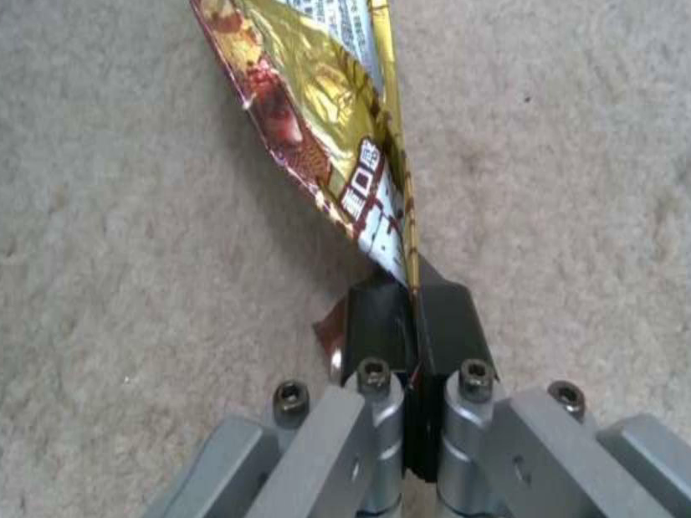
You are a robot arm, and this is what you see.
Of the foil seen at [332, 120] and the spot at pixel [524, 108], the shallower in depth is the foil seen at [332, 120].
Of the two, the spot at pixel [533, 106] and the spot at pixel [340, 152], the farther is the spot at pixel [533, 106].
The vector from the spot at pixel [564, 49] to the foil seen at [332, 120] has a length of 104 mm.
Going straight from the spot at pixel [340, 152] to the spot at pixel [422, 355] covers 53 mm.
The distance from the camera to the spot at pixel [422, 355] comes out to 101 mm.
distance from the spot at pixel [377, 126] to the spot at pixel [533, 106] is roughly 73 mm
